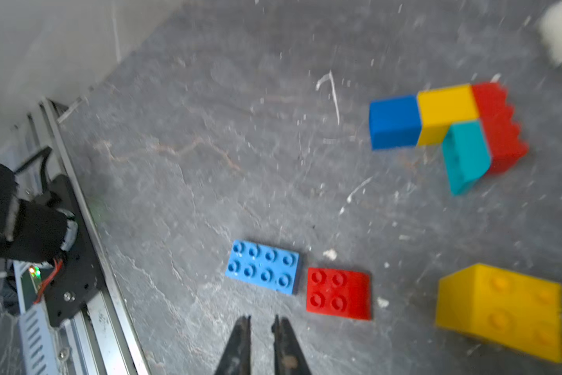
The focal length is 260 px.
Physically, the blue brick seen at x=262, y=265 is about 6.2 cm in length.
